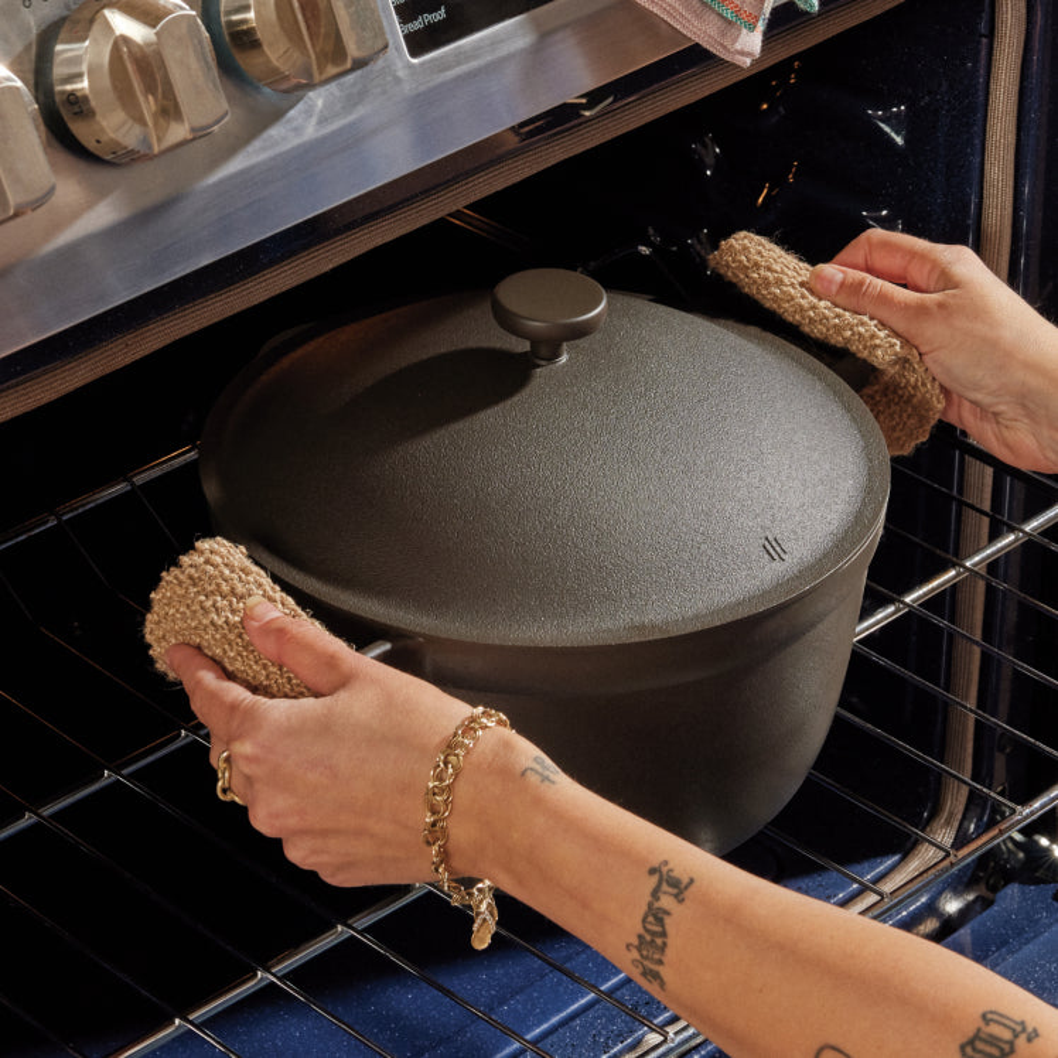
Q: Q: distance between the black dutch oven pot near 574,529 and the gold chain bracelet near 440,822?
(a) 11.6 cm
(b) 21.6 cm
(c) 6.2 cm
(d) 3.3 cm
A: a
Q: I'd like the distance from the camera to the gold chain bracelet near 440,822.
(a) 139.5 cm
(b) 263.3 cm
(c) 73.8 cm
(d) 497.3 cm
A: c
